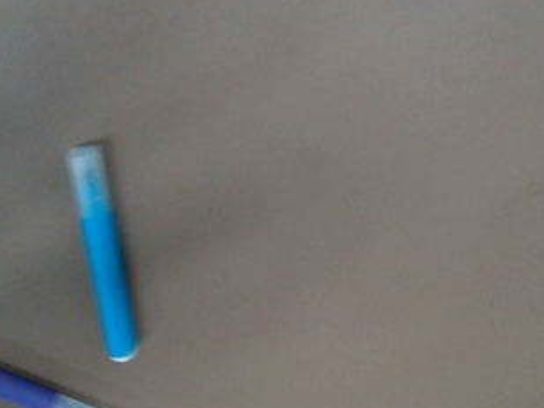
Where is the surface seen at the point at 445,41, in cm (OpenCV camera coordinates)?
(8.3, -7.7, 32.5)

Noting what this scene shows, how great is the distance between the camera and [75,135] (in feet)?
1.108

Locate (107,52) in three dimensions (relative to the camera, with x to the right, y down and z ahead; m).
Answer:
(-0.077, -0.071, 0.318)

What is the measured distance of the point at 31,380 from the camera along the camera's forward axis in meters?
0.415

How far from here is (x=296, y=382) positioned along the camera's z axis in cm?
43.0

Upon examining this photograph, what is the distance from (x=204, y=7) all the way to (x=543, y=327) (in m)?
0.279

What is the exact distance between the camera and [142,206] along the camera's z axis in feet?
1.183

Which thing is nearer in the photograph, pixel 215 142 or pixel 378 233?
pixel 215 142

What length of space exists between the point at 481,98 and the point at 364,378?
19.1 cm

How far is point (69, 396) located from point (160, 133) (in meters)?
0.188

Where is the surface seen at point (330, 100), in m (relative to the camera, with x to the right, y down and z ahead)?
(0.029, -0.051, 0.337)

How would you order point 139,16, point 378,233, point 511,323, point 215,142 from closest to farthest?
point 139,16 → point 215,142 → point 378,233 → point 511,323

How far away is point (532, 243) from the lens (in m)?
0.388

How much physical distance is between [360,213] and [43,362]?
0.208 metres

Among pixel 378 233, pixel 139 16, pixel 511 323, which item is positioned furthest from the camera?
pixel 511 323

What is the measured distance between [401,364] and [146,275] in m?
0.168

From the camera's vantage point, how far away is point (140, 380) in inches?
16.58

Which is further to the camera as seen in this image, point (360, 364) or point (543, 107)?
point (360, 364)

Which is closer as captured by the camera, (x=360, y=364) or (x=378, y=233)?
(x=378, y=233)

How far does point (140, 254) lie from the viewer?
0.375 meters

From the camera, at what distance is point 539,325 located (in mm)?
419

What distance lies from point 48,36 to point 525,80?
0.230 meters

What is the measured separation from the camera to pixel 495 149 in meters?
0.356
